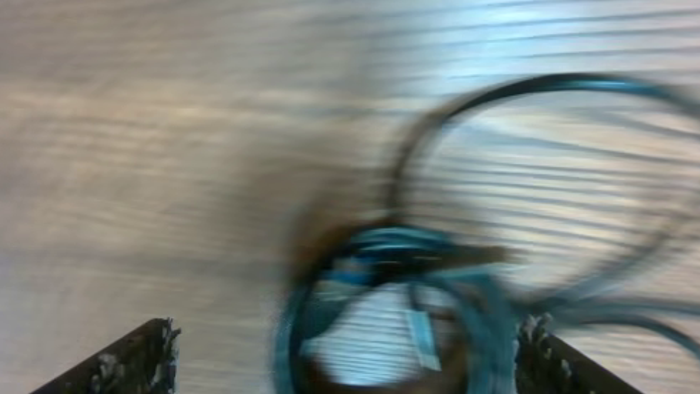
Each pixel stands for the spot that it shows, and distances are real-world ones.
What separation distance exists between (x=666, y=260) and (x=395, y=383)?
0.13 meters

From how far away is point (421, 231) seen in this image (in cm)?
19.5

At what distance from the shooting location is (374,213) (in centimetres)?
19.5

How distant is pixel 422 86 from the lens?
18.3 cm

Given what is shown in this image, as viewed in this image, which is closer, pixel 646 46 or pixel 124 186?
pixel 646 46

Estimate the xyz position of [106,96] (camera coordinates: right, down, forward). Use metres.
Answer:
(-0.102, -0.042, 0.193)

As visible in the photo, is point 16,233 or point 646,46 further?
point 16,233

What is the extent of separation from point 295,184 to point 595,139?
122 mm

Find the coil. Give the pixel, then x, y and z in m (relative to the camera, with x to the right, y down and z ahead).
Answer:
(397,337), at (0.021, 0.061, 0.204)

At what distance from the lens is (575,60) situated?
177 mm

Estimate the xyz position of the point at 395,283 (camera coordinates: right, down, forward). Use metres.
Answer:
(0.019, 0.036, 0.198)

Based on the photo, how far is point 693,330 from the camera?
196mm

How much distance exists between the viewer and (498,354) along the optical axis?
19.7 cm

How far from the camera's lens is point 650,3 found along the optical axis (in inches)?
6.74

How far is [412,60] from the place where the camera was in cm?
18.1

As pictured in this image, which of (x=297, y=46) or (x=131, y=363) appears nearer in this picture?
(x=131, y=363)

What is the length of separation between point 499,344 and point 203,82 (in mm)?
165
